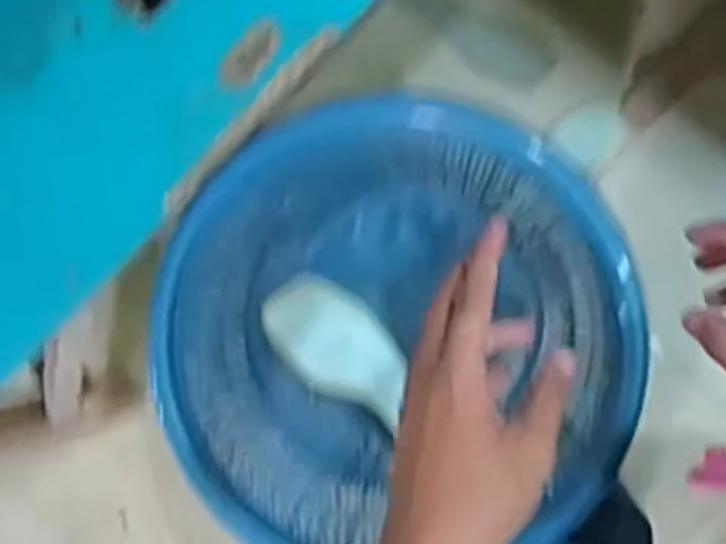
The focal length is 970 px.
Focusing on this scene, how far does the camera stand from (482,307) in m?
0.487

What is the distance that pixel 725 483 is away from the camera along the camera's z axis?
1.305 m

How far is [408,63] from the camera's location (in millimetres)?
1358

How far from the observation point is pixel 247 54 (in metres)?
0.761

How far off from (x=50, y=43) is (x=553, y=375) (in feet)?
1.770

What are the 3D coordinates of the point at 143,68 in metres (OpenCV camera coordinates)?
(-0.185, -0.175, 0.817)

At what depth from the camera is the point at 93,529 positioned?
149.5cm

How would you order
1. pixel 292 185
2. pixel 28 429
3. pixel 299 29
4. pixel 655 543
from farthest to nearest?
pixel 28 429 > pixel 655 543 > pixel 292 185 > pixel 299 29

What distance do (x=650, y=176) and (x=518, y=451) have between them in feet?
3.129

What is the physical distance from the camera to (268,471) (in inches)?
34.18

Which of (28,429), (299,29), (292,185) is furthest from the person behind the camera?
(28,429)

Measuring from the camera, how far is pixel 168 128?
0.841 m

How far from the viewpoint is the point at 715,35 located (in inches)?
50.23

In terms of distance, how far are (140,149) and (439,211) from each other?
0.293 meters

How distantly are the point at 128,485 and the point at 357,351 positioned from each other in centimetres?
65.2

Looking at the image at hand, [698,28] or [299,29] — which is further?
[698,28]

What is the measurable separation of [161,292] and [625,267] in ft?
1.224

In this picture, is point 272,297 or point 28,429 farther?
point 28,429

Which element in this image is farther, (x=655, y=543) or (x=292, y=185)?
(x=655, y=543)

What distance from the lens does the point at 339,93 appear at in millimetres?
1337

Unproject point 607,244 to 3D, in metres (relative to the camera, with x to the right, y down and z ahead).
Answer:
(0.194, -0.023, 0.758)

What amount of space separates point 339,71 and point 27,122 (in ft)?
1.852

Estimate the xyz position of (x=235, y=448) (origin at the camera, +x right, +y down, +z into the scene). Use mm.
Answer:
(-106, 146, 853)
